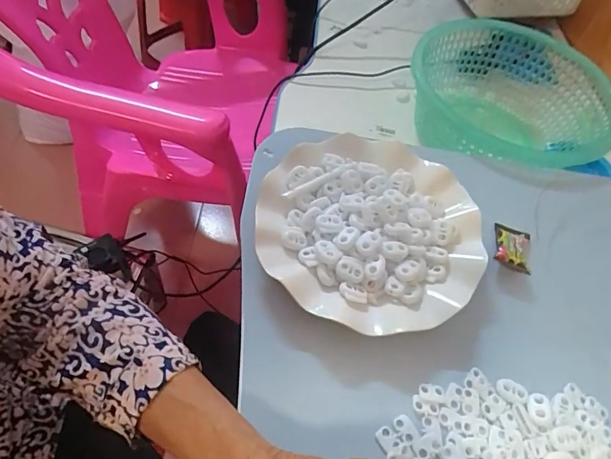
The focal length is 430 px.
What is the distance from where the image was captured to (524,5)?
29.00 inches

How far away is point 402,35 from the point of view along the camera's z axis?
2.413 feet

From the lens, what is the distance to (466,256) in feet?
1.156

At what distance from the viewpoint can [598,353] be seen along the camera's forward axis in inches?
13.37

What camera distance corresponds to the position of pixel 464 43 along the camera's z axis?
1.883ft

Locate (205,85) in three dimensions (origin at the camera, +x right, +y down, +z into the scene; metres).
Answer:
(-0.244, -0.351, 1.051)

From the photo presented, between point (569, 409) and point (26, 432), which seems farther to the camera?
point (26, 432)

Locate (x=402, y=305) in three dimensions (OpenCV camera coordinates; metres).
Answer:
(0.072, 0.057, 0.322)

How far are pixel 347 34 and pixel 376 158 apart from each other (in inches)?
14.54

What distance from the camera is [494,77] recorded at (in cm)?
61.2

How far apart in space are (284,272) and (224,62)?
2.930 feet

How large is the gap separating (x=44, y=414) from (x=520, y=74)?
26.51 inches

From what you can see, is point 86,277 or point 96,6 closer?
point 86,277

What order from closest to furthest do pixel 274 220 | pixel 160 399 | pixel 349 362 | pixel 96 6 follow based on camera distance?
pixel 160 399 < pixel 349 362 < pixel 274 220 < pixel 96 6

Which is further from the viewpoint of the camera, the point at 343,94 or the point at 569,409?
the point at 343,94

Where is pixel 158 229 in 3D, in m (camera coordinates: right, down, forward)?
(-0.466, -0.001, 1.358)

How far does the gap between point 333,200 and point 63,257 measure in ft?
0.691

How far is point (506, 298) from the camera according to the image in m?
0.354

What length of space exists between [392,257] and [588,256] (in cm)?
19.6

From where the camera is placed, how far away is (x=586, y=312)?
0.361m

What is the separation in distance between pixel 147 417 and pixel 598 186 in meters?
0.463

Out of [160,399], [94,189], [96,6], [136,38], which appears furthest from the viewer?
[136,38]

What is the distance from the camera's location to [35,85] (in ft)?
1.752
